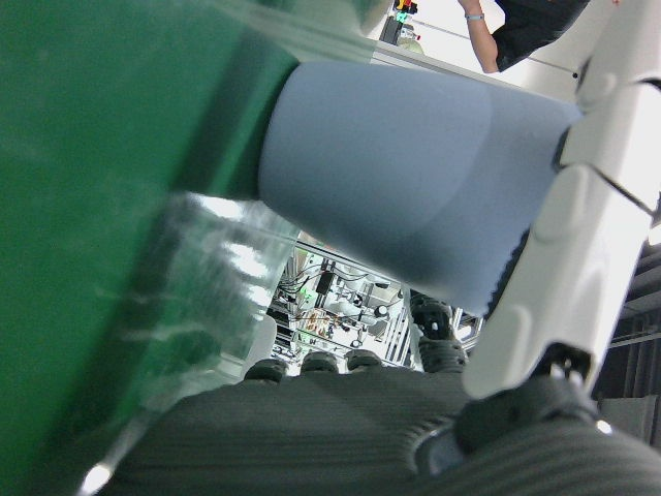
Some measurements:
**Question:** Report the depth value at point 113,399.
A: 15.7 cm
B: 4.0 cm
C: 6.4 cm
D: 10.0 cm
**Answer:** D

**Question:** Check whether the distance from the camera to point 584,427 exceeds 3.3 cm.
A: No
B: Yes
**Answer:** B

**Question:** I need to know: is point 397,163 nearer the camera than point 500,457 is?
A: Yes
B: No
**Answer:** B

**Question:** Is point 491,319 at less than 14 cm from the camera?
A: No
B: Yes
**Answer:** B

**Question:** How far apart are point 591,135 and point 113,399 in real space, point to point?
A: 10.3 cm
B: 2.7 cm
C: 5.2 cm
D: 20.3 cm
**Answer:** A

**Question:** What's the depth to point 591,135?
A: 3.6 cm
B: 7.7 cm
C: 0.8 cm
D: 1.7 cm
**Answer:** B

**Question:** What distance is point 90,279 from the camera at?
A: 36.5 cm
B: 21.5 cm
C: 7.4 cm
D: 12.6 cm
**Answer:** C

